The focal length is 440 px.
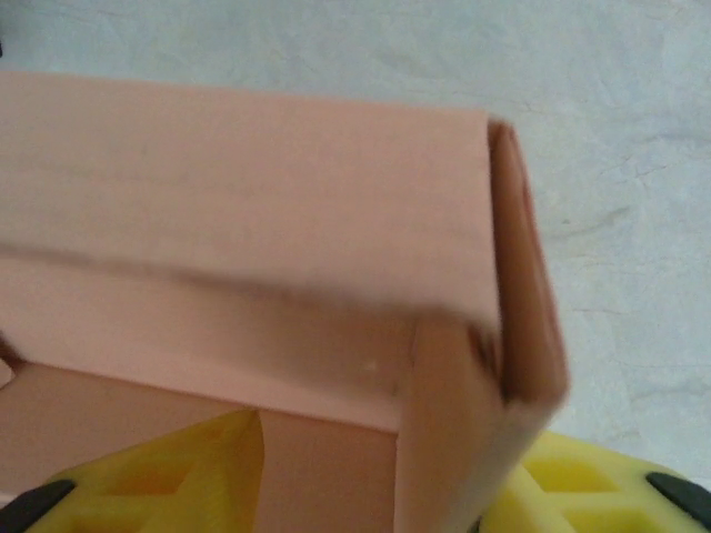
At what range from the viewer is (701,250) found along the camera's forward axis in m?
0.294

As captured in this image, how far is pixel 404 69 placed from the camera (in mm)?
276

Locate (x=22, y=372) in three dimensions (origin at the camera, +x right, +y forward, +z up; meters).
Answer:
(-0.108, 0.143, -0.035)

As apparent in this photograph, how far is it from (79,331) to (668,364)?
34.1cm

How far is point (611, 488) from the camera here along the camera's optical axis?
60mm

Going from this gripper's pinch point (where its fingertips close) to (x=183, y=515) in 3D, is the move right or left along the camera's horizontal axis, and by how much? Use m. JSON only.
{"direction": "left", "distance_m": 0.023}

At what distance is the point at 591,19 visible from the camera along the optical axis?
0.938 feet

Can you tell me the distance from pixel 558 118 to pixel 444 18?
98 mm

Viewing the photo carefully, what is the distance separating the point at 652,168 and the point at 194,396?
31.4 cm

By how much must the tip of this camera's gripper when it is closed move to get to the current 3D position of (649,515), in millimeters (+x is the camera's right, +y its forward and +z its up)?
(36, -39, 4)

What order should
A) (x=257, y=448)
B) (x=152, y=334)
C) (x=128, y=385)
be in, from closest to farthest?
(x=257, y=448)
(x=152, y=334)
(x=128, y=385)

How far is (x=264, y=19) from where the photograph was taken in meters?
0.268

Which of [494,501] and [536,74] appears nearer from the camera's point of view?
[494,501]

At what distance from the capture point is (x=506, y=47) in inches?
11.07

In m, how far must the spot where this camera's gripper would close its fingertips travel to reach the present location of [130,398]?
0.088

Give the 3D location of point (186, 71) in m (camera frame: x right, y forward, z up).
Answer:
(-0.100, 0.264, 0.120)

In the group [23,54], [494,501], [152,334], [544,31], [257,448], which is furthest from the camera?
[544,31]

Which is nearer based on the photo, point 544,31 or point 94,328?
point 94,328

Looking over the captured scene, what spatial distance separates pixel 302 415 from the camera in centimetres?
14.0

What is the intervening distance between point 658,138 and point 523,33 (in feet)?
0.377

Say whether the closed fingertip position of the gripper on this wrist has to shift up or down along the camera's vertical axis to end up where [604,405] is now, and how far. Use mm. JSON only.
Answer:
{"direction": "down", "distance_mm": 57}

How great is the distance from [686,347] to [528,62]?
0.718 feet

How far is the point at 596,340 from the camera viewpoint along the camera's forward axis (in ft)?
0.946

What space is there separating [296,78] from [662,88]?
24.4 centimetres

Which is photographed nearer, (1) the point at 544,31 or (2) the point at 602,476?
(2) the point at 602,476

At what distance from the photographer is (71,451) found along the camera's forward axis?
0.133 m

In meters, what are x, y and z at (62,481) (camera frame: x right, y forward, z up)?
(-0.042, 0.064, -0.031)
